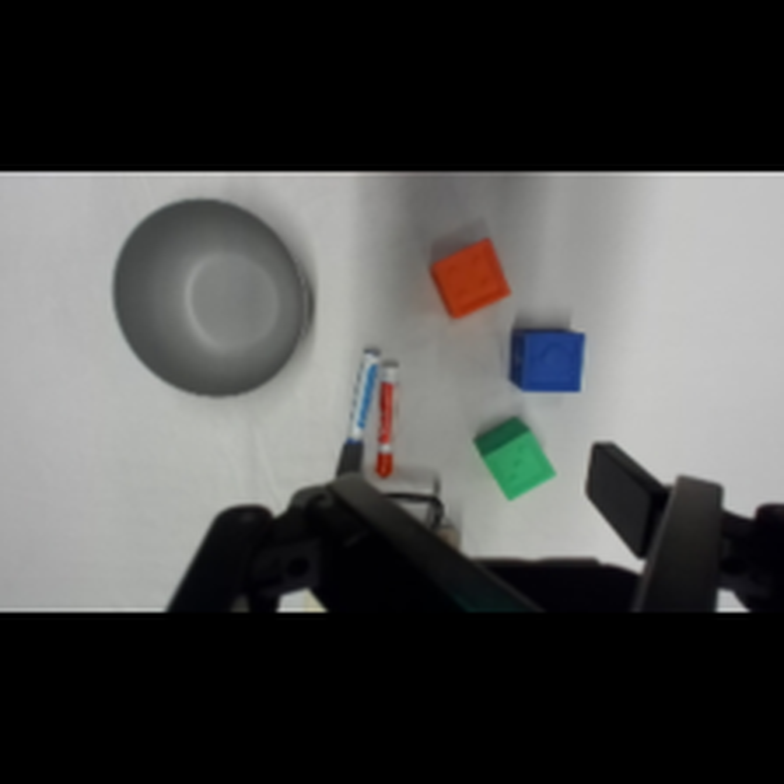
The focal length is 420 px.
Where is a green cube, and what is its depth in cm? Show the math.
Pixel: (512, 453)
Opposite edges: (497, 427), (532, 488)
Apparent span = √((532 - 497)² + (488 - 427)²) = 70 px
True span ≈ 6.8 cm
Depth = focal length · true span / apparent span = 420 · 6.8 / 70 = 40.8 cm
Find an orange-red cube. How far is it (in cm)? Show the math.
Pixel: (470, 278)
Opposite edges: (443, 291), (498, 268)
Apparent span = √((498 - 443)² + (291 - 268)²) = 60 px
True span ≈ 5.2 cm
Depth = focal length · true span / apparent span = 420 · 5.2 / 60 = 36.4 cm
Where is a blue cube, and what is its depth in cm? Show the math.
Pixel: (544, 362)
Opposite edges: (512, 360), (582, 360)
Apparent span = 582 - 512 = 70 px
True span ≈ 6.2 cm
Depth = focal length · true span / apparent span = 420 · 6.2 / 70 = 37.2 cm
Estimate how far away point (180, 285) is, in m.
0.427
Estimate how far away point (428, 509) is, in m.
0.463
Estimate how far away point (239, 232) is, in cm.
40.9
